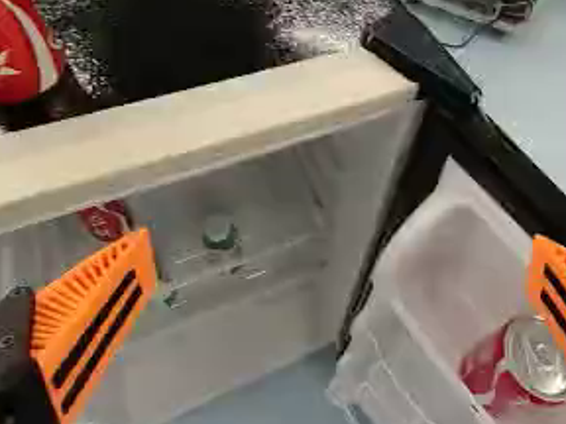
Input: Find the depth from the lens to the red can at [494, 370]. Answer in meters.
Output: That's 0.325 m.
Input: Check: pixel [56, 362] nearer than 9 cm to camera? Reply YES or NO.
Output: NO.
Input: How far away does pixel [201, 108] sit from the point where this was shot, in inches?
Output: 12.3 in from the camera.
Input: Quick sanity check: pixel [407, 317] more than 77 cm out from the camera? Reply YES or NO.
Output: NO.
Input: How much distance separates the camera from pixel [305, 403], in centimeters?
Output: Estimated at 99.0 cm.
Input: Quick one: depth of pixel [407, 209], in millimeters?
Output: The camera is 440 mm from pixel [407, 209].
